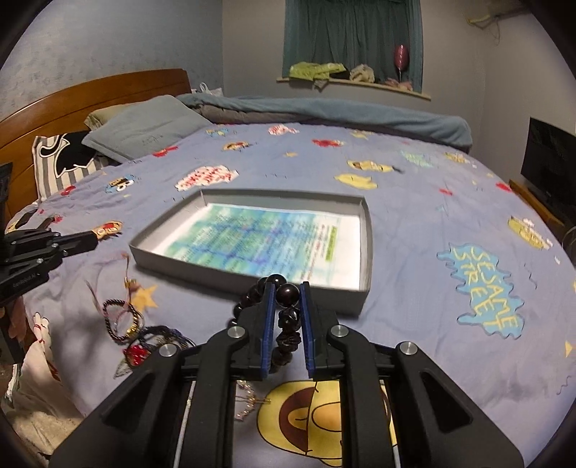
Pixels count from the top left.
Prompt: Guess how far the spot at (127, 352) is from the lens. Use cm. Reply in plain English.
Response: It's 16.2 cm away.

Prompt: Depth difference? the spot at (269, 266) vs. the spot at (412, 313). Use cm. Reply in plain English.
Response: Looks like 7.2 cm.

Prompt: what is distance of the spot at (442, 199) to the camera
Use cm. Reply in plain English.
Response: I'd estimate 38.6 cm.

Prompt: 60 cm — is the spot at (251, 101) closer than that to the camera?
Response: no

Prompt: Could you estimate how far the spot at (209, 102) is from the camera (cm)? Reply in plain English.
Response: That's 119.5 cm.

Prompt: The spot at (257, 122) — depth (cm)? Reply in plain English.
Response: Roughly 114.4 cm.

